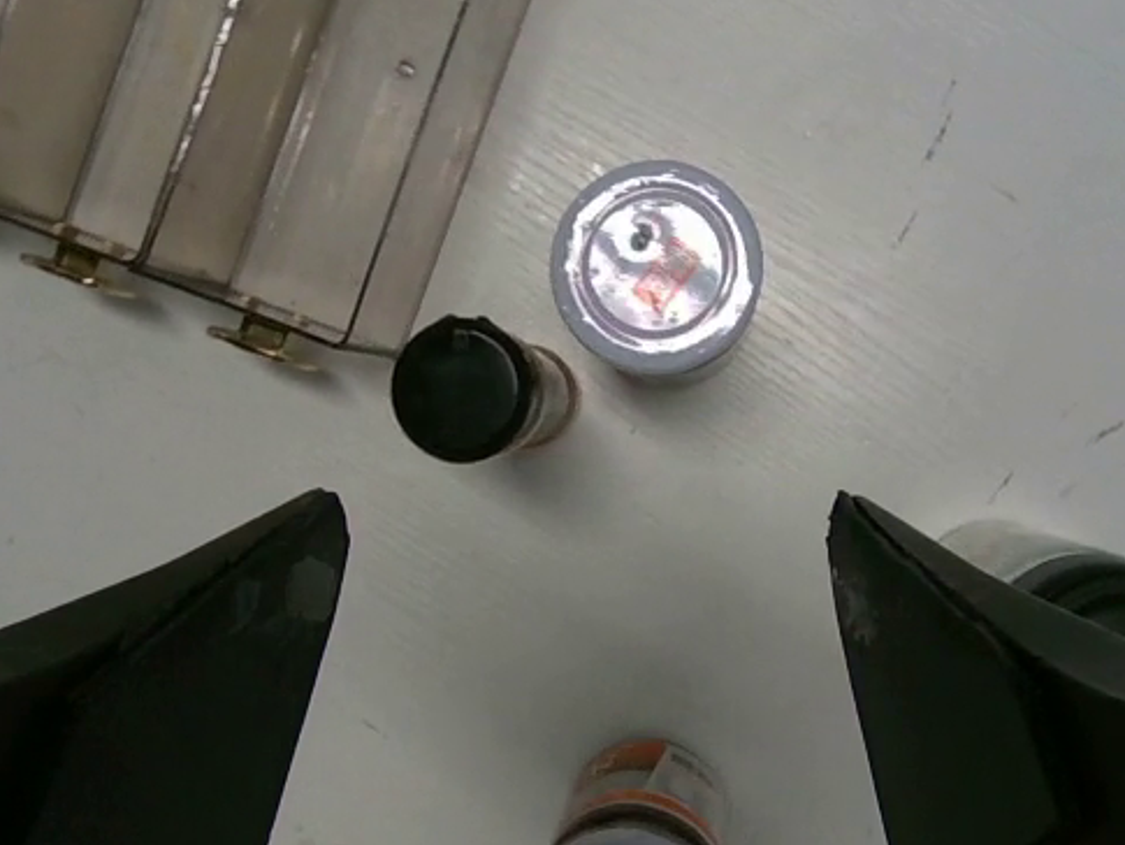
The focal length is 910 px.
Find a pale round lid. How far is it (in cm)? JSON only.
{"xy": [657, 249], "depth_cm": 25.9}
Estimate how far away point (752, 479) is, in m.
0.35
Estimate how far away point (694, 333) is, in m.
0.26
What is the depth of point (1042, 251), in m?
0.34
